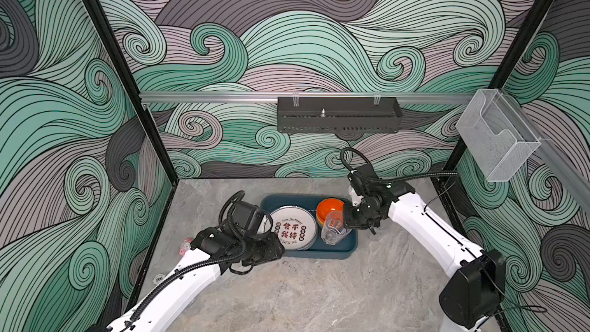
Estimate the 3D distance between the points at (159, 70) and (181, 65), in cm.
7.6
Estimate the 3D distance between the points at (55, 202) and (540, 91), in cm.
130.2
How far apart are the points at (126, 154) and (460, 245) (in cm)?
99.6
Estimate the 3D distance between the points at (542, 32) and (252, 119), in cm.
92.5
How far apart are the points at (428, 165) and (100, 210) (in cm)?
124.9
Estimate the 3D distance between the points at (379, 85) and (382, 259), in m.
0.606
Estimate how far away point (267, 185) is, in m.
1.240
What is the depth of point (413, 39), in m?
0.864
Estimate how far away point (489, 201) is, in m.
1.010
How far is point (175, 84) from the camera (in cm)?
96.3
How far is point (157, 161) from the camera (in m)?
1.158
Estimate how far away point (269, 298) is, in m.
0.915
